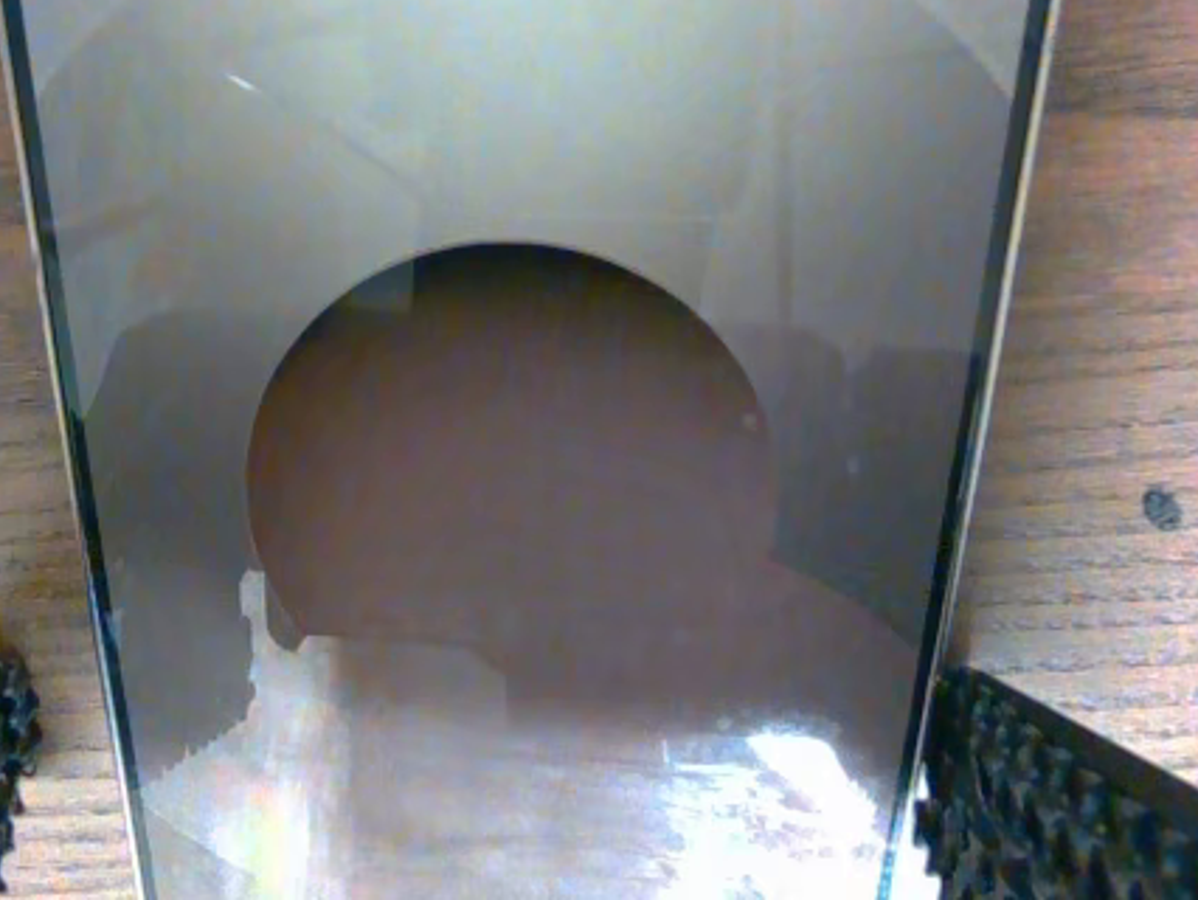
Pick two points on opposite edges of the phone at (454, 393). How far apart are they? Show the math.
Actual size ~ 7.8 cm
Endpoints: (57, 393), (988, 393)
Size in pixels = 988 - 57 = 931 px
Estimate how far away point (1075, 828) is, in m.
0.072
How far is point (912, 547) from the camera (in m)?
0.078
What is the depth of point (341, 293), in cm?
7.3
